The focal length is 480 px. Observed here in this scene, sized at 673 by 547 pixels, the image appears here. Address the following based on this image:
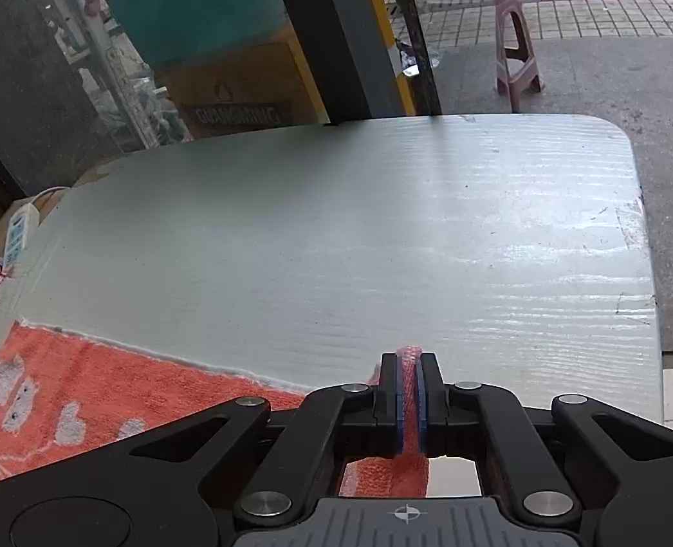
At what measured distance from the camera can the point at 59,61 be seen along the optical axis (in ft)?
1.961

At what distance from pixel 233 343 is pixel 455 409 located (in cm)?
22.2

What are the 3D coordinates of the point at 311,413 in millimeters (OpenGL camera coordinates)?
(-5, -27, -91)

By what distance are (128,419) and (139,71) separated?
0.557 metres

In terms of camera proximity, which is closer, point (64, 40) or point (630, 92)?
point (64, 40)

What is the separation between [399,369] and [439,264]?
0.586ft

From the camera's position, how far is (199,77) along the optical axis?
63.8 cm

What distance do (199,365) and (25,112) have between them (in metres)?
0.669

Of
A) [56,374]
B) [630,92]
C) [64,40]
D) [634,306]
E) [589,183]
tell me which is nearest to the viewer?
[634,306]

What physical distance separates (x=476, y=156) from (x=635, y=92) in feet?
5.480

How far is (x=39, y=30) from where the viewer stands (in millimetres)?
537

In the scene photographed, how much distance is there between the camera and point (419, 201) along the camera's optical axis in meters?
0.332

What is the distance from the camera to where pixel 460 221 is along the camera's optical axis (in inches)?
12.07

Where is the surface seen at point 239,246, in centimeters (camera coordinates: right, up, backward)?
(-7.5, 2.0, -36.7)

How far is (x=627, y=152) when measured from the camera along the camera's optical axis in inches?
11.84

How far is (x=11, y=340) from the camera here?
39.7cm

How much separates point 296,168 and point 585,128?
24.5 centimetres

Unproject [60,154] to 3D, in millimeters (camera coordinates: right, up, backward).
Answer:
(-501, 201, -740)

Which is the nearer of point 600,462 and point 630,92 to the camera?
point 600,462

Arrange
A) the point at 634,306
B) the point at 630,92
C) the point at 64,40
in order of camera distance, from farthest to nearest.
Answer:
1. the point at 630,92
2. the point at 64,40
3. the point at 634,306

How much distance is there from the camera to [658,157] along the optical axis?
126.2 cm

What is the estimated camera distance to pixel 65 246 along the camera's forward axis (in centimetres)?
48.3

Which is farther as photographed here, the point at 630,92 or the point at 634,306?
the point at 630,92
